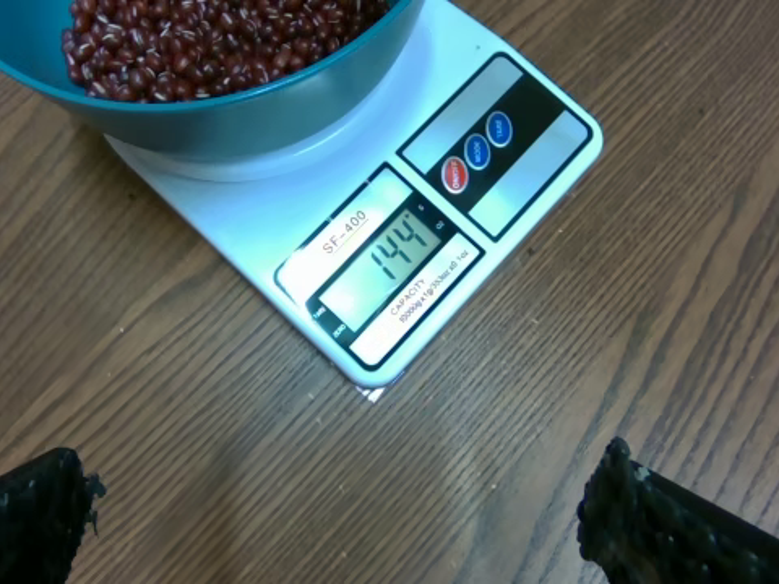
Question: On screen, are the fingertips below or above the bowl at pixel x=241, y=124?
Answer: In the picture, the fingertips are below the bowl at pixel x=241, y=124.

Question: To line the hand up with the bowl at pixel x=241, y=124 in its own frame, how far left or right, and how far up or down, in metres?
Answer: Go 0.030 metres left and 0.049 metres up.

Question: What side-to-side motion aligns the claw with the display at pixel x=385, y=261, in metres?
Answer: I'd say 0.016 metres right.

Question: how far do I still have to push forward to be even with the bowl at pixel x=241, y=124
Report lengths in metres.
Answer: It's 0.090 metres.

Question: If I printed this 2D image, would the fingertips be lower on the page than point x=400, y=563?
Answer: No.

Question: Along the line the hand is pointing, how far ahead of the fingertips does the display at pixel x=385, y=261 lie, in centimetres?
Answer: It's 12.5 centimetres.

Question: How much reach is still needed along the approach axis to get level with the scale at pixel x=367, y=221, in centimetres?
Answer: 13.5 centimetres forward.

